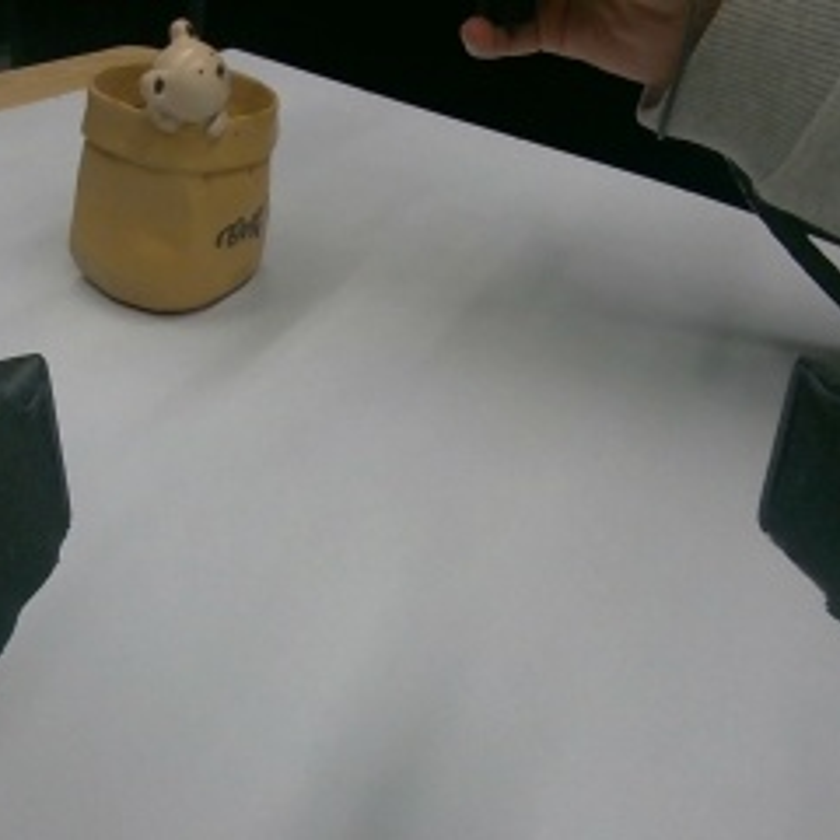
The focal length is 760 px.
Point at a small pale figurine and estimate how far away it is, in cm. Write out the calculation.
Location: (190, 82)
Edge pixels: (149, 73), (229, 79)
Size in pixels = √((229 - 149)² + (79 - 73)²) = 80 px
Real size ≈ 2.6 cm
Depth = focal length × real size / size in pixels = 760 × 2.6 / 80 = 24.7 cm
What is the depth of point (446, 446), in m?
0.278
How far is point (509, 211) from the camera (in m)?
0.461
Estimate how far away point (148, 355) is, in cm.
29.0
